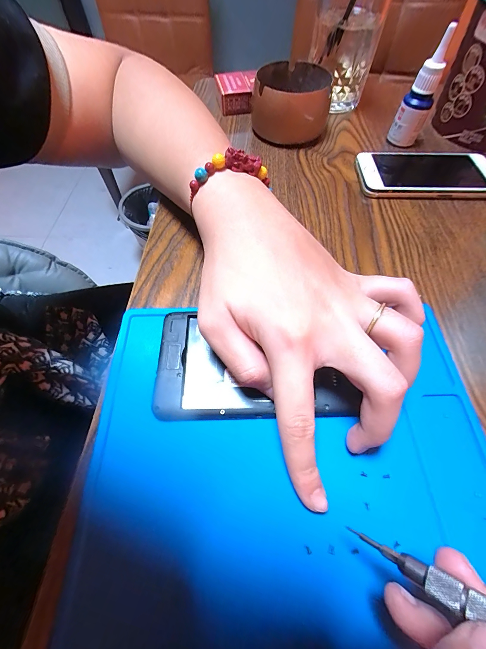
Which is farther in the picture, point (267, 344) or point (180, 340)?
point (180, 340)

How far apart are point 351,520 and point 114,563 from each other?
0.12 m

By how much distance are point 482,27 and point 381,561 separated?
0.44 m

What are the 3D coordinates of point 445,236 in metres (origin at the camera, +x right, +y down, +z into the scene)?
(0.179, -0.078, 0.244)

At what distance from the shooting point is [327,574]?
0.434ft

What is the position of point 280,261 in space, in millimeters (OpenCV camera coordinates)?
(20, -34, 150)

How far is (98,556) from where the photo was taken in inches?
5.40

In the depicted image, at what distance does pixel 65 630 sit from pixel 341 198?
1.149 feet

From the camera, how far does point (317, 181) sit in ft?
0.94

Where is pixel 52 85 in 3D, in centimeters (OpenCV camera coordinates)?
(-15.4, -19.3, 22.2)

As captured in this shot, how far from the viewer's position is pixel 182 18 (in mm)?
952

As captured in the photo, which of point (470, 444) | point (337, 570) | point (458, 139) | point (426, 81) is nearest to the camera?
point (337, 570)

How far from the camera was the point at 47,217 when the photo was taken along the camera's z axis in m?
1.35

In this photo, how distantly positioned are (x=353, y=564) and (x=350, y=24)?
484 millimetres

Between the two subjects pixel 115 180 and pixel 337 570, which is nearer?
pixel 337 570

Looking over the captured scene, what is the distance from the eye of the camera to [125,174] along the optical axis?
1136 mm

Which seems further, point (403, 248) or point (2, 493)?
point (2, 493)

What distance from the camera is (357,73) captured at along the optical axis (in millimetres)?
323

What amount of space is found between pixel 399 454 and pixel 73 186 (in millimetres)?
1706

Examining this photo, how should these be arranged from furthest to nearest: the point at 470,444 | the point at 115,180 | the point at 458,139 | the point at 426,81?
the point at 115,180
the point at 458,139
the point at 426,81
the point at 470,444

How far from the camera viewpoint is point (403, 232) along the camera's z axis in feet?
0.81

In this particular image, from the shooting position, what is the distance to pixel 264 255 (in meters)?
0.15

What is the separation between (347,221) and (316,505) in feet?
0.74
